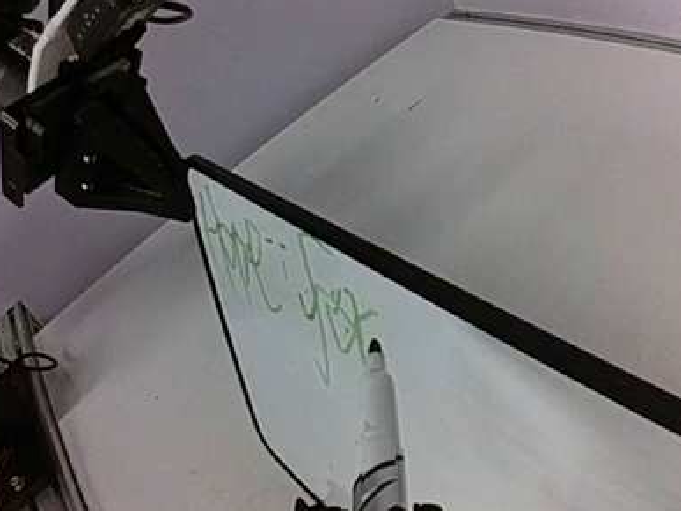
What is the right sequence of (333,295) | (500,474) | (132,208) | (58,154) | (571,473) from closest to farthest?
(571,473)
(500,474)
(333,295)
(58,154)
(132,208)

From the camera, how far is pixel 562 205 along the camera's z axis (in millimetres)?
469

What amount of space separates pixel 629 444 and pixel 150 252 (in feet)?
2.073

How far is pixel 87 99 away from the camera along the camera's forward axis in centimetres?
29.0

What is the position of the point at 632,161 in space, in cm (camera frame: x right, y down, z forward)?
(24.7, -7.8, 46.8)

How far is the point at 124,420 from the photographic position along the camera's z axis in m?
0.505

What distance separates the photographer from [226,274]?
0.309 metres

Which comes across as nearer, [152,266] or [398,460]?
[398,460]

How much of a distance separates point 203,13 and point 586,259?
51.4cm

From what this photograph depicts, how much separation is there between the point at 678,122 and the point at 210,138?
532mm

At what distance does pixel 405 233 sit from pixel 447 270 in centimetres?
6.6

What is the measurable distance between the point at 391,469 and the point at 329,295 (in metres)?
0.115

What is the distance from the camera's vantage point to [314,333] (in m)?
0.245

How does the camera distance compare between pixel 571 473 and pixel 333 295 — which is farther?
pixel 333 295

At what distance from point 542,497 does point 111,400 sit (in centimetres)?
46.3

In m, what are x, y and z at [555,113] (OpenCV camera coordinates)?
(0.210, -0.138, 0.558)

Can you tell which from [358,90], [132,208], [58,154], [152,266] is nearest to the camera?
[58,154]

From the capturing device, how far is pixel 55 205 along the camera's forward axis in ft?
2.154

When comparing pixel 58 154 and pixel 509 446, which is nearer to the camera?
pixel 509 446

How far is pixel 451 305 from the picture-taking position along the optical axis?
0.514 ft

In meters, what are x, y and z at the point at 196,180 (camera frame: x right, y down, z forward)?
(-0.072, -0.037, 0.295)

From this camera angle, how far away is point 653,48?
0.580m

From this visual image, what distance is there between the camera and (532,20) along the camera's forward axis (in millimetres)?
732
